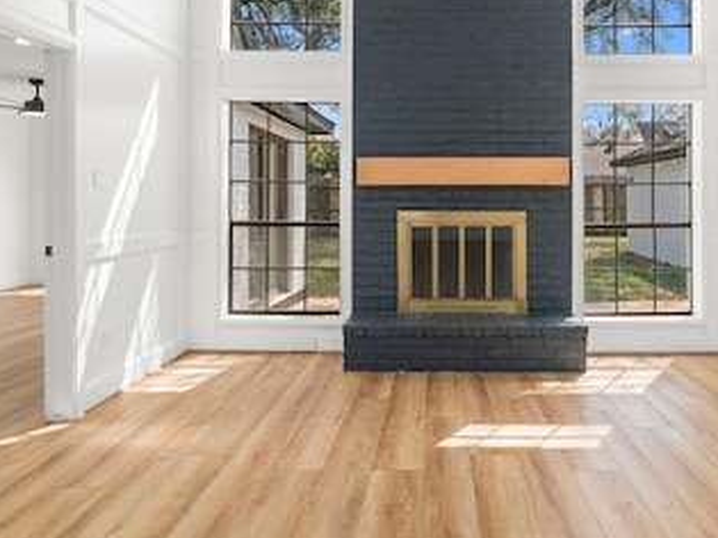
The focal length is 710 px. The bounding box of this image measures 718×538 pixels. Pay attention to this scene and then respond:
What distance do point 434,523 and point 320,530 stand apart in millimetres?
418

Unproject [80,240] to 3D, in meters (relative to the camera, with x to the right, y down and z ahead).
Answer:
(-1.53, -0.18, 4.19)

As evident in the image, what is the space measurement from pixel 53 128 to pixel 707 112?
457cm

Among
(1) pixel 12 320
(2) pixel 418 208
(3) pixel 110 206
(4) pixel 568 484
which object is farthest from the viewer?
(1) pixel 12 320

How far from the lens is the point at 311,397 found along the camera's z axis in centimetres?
453

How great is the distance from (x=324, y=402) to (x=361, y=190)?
1.79 metres

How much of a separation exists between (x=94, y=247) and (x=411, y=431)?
7.02ft

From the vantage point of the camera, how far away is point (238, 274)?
6025 mm

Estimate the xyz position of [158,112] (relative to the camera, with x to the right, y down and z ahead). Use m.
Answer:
(-1.43, -1.15, 5.26)

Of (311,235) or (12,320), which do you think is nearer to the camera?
(311,235)

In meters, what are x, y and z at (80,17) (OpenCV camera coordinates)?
(-1.54, -1.42, 4.06)

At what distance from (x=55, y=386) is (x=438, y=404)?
212 centimetres

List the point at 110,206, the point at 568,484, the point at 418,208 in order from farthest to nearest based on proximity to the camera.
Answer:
the point at 418,208 → the point at 110,206 → the point at 568,484

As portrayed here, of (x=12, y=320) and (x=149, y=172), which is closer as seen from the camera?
(x=149, y=172)

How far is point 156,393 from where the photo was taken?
4.72 meters

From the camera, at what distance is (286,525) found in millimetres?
2800

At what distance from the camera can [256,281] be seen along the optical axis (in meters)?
6.02

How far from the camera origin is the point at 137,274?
5.03 metres

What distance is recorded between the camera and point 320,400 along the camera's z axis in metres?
4.48

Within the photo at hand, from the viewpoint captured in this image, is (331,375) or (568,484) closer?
(568,484)

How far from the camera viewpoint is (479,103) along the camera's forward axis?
5317mm

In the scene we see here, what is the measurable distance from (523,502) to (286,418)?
64.2 inches

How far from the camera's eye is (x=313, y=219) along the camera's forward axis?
233 inches
